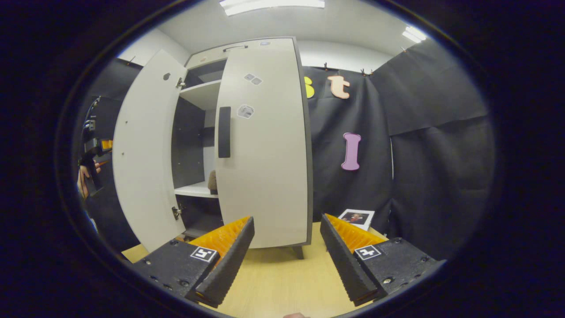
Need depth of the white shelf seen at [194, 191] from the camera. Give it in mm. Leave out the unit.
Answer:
416
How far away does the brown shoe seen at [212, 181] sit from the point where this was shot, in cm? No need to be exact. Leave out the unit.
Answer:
37
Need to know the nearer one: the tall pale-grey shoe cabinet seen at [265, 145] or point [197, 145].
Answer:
tall pale-grey shoe cabinet seen at [265, 145]
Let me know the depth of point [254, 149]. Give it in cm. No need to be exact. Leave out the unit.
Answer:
36
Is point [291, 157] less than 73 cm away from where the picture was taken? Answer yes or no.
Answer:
yes
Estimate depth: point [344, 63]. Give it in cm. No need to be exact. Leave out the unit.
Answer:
94
